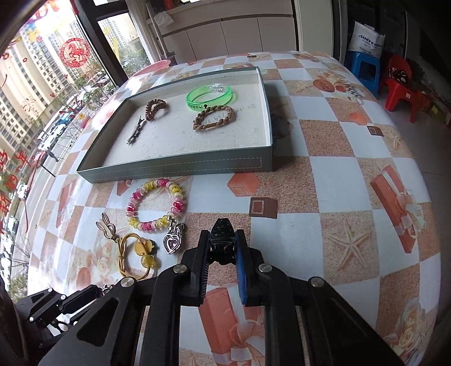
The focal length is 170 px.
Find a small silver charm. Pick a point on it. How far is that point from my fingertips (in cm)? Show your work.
Where the fingertips would meet: at (222, 240), depth: about 12.9 cm
Small silver charm: at (172, 239), depth: about 15.3 cm
Forward = object depth - fingertip depth = 15.3 - 12.9 = 2.4 cm
Right of the fingertips: about -4.6 cm
Down from the fingertips: about 0.7 cm
Total distance = sqrt(forward^2 + right^2 + down^2) = sqrt(2.4^2 + (-4.6)^2 + 0.7^2) = 5.2 cm
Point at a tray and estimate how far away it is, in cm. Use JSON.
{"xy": [166, 147], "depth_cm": 22.0}
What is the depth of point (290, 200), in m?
0.151
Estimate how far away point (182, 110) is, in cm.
26.2
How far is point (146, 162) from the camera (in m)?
0.172
